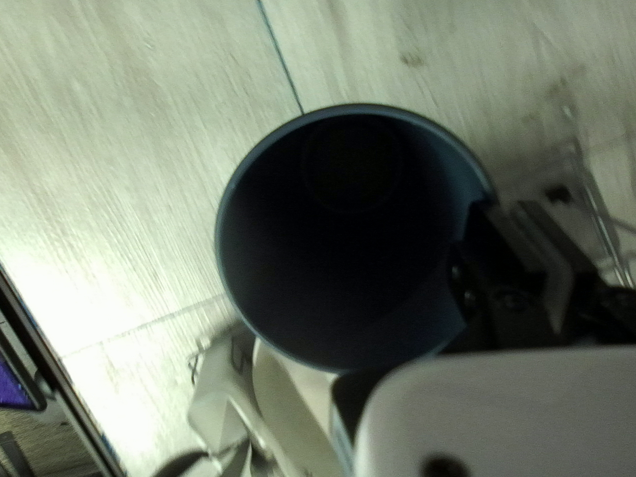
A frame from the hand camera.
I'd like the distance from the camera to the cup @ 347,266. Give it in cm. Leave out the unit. 22.8
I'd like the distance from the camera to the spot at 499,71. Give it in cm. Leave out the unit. 44.0
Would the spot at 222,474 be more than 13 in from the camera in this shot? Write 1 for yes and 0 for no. 1
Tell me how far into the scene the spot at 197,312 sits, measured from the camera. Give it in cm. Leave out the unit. 48.5
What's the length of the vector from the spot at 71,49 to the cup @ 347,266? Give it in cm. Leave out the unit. 32.0
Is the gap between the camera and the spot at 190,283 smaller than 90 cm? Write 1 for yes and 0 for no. 1
